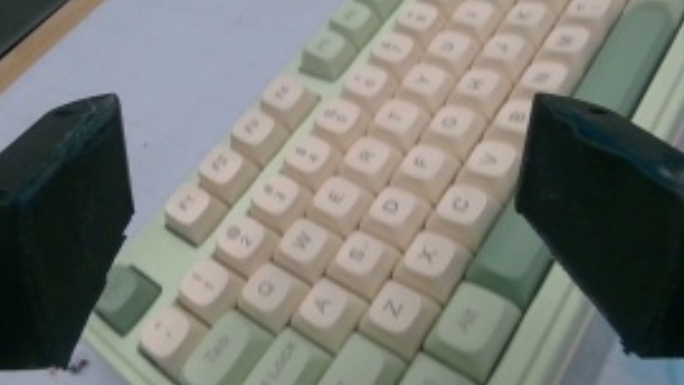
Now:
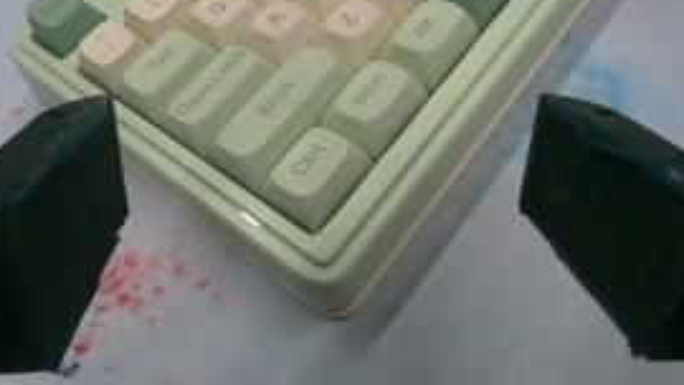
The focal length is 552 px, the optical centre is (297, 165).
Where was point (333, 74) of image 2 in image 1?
[385, 372]
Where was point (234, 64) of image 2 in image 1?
[287, 358]
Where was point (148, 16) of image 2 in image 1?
[201, 299]
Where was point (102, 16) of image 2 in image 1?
[158, 288]
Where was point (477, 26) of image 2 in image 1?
[519, 308]
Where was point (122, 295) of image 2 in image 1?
out of view
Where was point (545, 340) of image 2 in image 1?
out of view
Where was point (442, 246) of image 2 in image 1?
out of view
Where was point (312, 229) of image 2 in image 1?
out of view
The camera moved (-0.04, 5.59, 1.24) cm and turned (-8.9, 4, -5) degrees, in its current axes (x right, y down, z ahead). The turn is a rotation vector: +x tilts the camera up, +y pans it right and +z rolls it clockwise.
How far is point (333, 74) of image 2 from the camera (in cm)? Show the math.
In image 1: (385, 372)
Lens distortion: small
Corrected for the turn = (385, 372) rotated by (8.9, -4, 5) degrees = (329, 283)
Shift in y = 283 - 74 = 209 px
Pixels from centre = 283 - 165 = 118 px
Depth = (focal length * move down - pixels from centre * move ahead) / shift = (552 * 5.59 - 118 * 1.24) / 209 = (3085.68 - 146.32) / 209 = 2939.36 / 209 = 14.1 cm
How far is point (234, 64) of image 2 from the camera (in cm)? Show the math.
In image 1: (287, 358)
Lens distortion: small
Corrected for the turn = (287, 358) rotated by (8.9, -4, 5) degrees = (237, 264)
Shift in y = 264 - 64 = 200 px
Pixels from centre = 264 - 165 = 99 px
Depth = (focal length * move down - pixels from centre * move ahead) / shift = (552 * 5.59 - 99 * 1.24) / 200 = (3085.68 - 122.76) / 200 = 2962.92 / 200 = 14.8 cm
